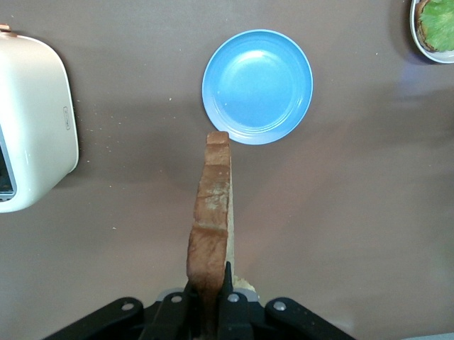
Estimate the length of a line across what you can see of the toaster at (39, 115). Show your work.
Real size ≈ 23.8 cm
Edge pixels: (39, 40), (39, 198)
Size in the image = 198 − 40 = 158 px
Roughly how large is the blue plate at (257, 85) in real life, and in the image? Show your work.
Real size ≈ 19.6 cm
Edge pixels: (257, 30), (257, 144)
Size in the image = 144 − 30 = 114 px
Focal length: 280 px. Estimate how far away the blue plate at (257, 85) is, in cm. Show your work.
Distance = focal length × real size ÷ size in the image = 280 × 19.6 ÷ 114 = 48.1 cm
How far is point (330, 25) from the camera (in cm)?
47.7
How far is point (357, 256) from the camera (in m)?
0.715
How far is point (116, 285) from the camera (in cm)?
65.4
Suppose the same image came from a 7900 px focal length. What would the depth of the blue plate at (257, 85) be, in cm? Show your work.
Distance = focal length × real size ÷ size in the image = 7900 × 19.6 ÷ 114 = 1358.2 cm
